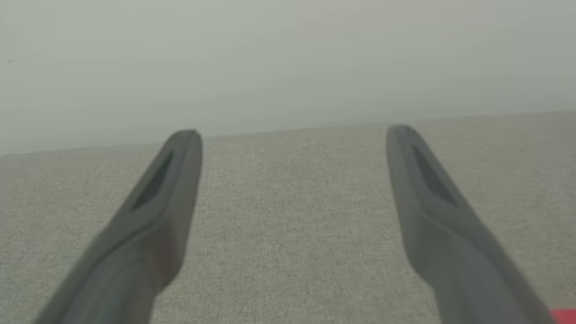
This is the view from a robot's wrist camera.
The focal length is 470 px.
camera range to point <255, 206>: 374mm
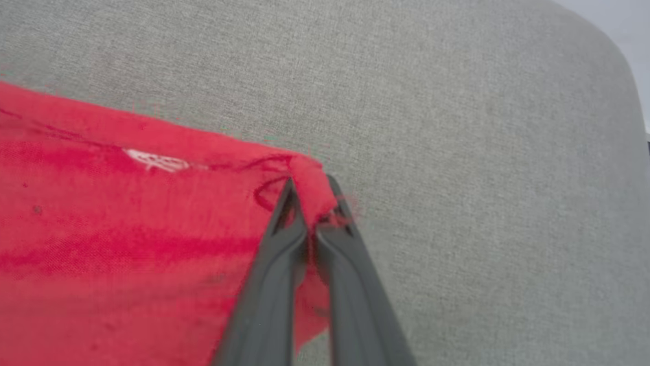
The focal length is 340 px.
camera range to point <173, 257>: 167mm
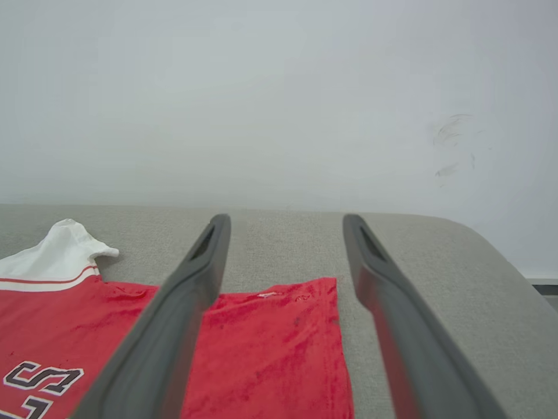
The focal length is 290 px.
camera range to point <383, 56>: 528mm
